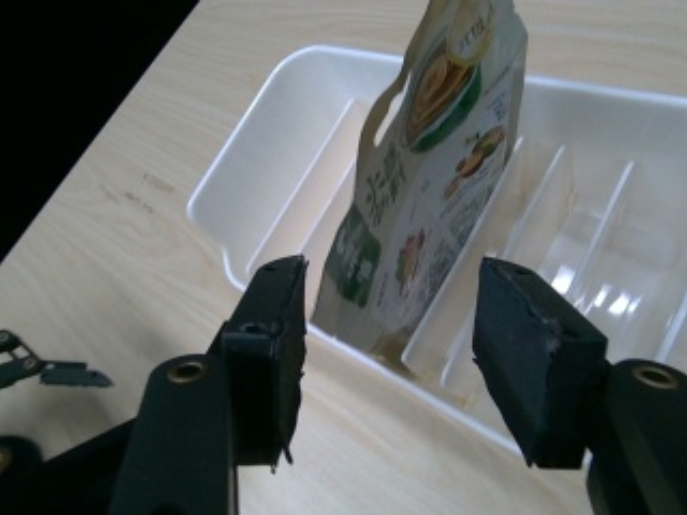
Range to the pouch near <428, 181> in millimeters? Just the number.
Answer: 168
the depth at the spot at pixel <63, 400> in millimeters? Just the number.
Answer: 377
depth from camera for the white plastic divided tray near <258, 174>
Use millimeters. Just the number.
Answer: 285
